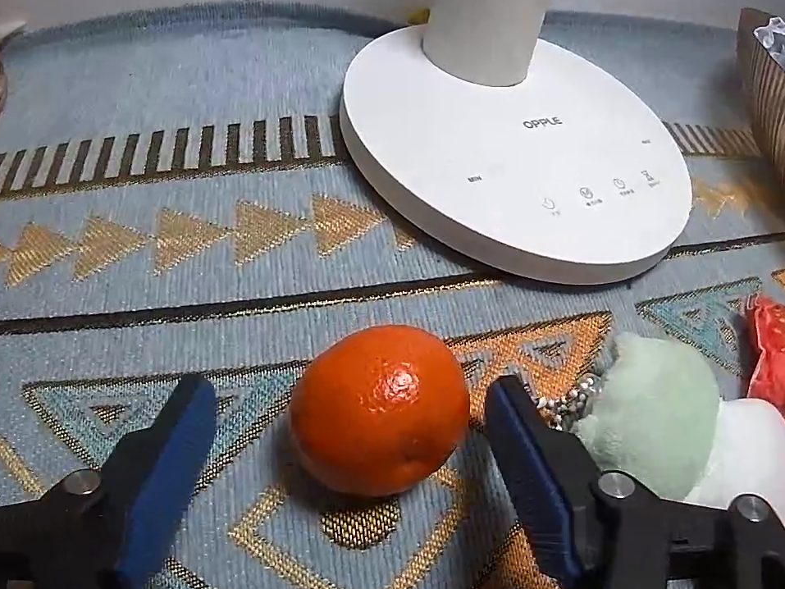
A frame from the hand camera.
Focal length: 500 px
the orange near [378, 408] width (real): 1.6 in.
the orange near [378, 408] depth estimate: 3.7 in.
